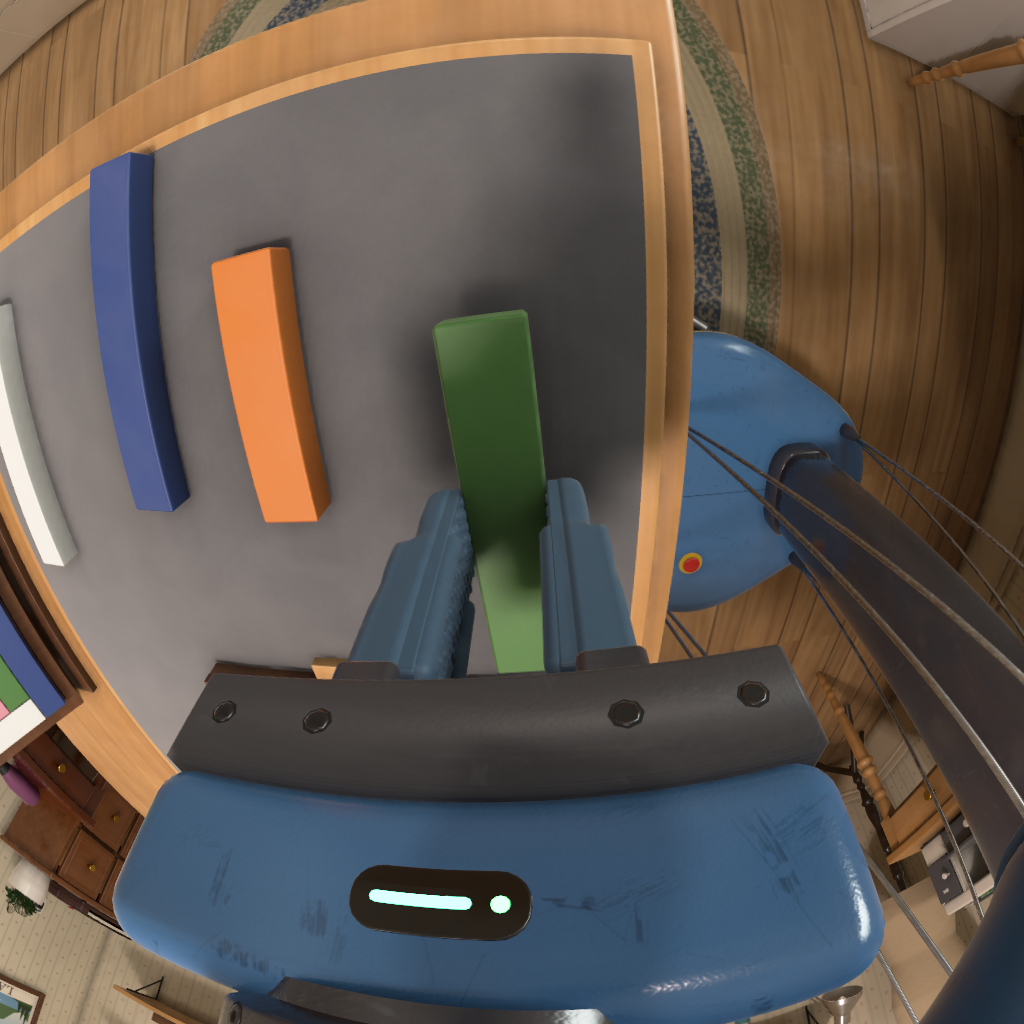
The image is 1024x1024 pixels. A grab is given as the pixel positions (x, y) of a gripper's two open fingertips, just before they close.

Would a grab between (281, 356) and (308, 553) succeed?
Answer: No

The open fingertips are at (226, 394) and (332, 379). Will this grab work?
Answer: Yes

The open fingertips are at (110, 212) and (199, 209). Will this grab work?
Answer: No

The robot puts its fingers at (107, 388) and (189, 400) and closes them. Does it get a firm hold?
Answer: Yes

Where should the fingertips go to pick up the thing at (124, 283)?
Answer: [[95, 368], [190, 323]]

